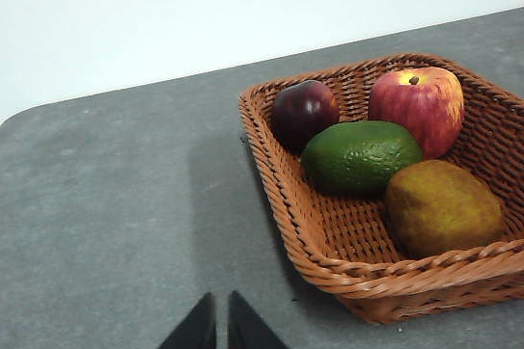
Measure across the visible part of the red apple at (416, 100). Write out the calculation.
Real size ~ 7.2 cm
Opposite edges: (382, 76), (459, 130)
Size in the image = sqrt((459 - 382)**2 + (130 - 76)**2) = 94 px
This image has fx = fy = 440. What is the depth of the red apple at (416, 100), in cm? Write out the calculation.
Depth = focal length * real size / size in the image = 440 * 7.2 / 94 = 33.7 cm
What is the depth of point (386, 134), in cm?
31.0
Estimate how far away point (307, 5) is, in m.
0.671
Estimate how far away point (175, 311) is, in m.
0.286
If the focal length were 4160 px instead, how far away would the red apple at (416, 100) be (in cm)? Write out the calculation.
Depth = focal length * real size / size in the image = 4160 * 7.2 / 94 = 318.6 cm
